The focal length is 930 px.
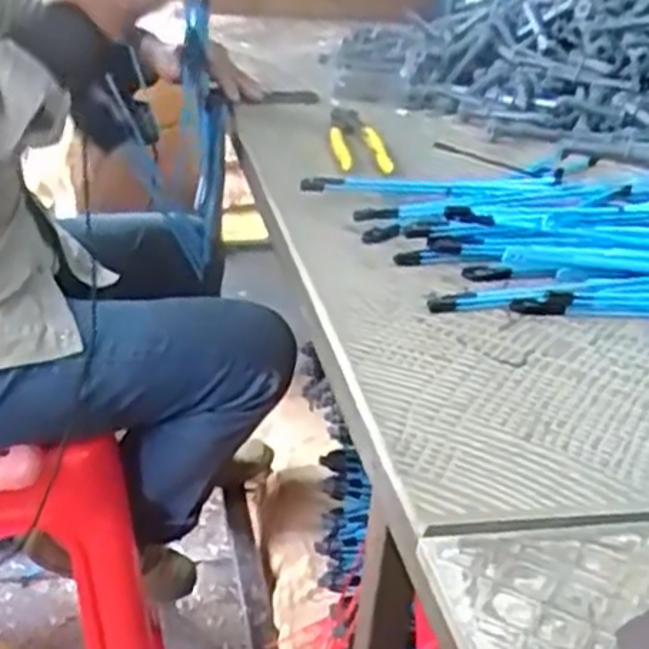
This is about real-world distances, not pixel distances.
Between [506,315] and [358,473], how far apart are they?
0.680 metres

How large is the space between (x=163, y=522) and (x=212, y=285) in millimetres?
284

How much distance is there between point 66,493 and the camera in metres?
0.950

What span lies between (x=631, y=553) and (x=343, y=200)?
0.404m

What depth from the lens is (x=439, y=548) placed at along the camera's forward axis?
39.4cm

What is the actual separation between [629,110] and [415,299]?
0.459 meters

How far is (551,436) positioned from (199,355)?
1.778ft

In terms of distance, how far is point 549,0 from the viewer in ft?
3.777

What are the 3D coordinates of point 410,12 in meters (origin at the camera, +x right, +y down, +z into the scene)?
(0.114, -0.414, 1.302)

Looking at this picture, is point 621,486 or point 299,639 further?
point 299,639

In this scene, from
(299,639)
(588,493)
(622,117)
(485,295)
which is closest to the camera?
(588,493)

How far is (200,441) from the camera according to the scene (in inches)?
39.70

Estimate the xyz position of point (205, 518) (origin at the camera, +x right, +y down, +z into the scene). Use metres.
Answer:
(-0.204, 0.332, 1.570)

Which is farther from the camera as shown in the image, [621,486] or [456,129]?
[456,129]

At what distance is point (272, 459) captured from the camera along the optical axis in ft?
4.809

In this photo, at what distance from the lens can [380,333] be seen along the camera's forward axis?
56.3cm

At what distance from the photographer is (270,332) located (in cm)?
100.7

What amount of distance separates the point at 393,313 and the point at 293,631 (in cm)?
71.1

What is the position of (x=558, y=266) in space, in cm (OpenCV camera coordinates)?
(15.8, -3.8, 64.6)

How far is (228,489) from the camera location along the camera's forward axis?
56.73 inches

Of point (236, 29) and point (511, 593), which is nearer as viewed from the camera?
point (511, 593)

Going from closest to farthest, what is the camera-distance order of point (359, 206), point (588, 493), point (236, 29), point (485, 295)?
point (588, 493), point (485, 295), point (359, 206), point (236, 29)

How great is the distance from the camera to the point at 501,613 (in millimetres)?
363
